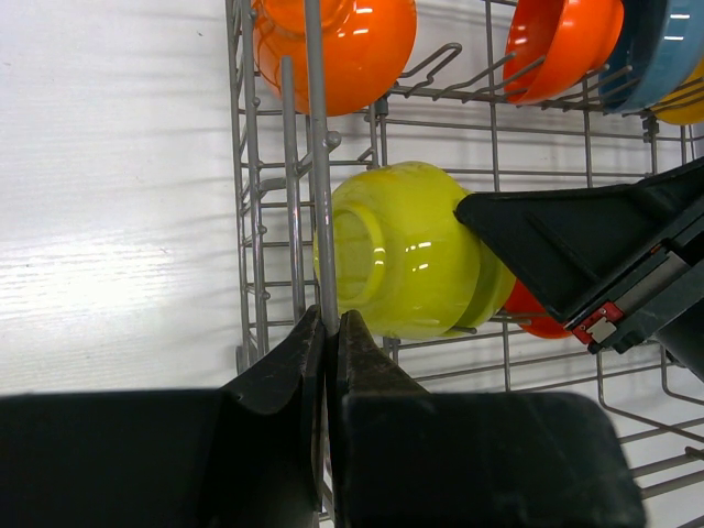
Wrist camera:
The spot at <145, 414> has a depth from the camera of 33mm.
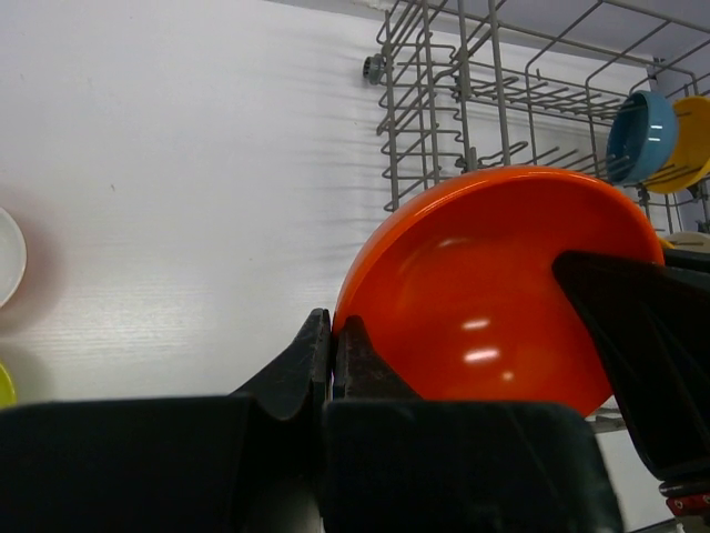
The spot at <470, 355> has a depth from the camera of 181mm.
